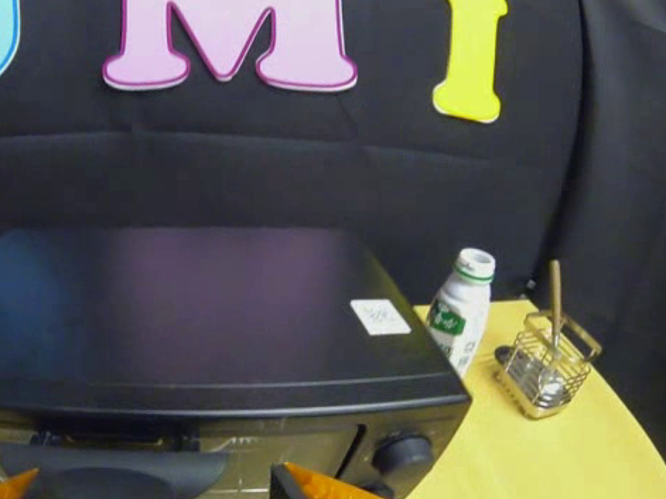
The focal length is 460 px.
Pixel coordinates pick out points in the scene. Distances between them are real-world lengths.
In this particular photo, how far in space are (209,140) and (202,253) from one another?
0.40 m

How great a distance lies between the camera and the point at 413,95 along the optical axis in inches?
29.97

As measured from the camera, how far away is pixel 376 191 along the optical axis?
805mm

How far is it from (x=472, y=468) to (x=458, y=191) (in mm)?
615

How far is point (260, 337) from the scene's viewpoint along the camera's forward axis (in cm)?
24.2

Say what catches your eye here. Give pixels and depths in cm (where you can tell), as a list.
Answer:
- wire basket (543, 362)
- toaster oven (174, 382): 19.5 cm
- dark door handle (112, 471)
- control knob (402, 454): 21.6 cm
- capped white bottle (463, 308): 43.8 cm

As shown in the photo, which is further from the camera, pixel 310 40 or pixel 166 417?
pixel 310 40

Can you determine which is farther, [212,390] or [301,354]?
[301,354]

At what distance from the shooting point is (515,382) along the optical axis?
474 mm

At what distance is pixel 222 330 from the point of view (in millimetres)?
240

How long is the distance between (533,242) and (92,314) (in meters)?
1.00

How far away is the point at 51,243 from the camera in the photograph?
30.0 centimetres

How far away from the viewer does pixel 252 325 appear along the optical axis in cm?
25.0

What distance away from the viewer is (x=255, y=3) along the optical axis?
1.978 ft

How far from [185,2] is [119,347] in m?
0.60

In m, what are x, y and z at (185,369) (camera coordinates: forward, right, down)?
(0.205, -0.068, 0.066)

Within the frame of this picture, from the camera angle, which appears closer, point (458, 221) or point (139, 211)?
point (139, 211)

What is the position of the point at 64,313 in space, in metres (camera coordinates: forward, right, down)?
(0.226, -0.149, 0.040)
